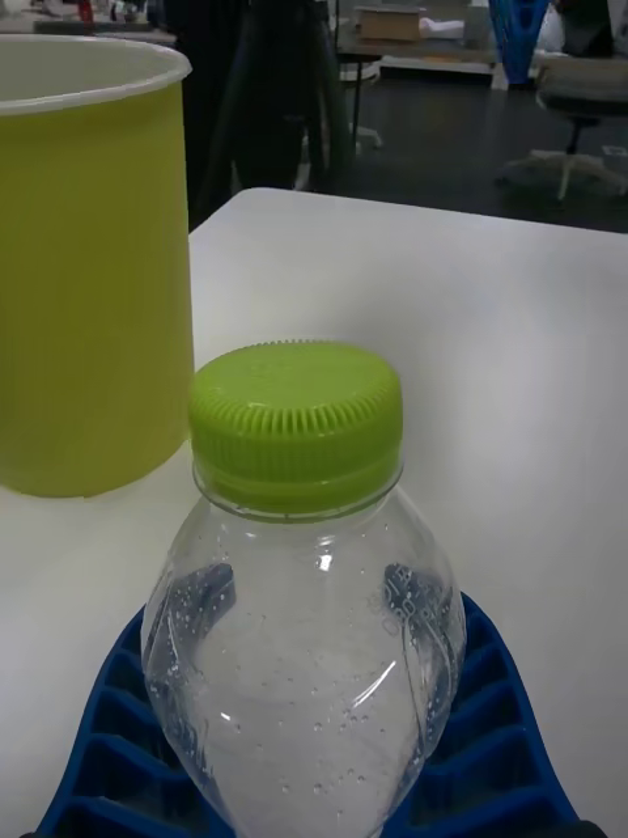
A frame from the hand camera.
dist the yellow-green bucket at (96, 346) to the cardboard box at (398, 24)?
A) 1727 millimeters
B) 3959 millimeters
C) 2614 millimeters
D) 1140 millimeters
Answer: C)
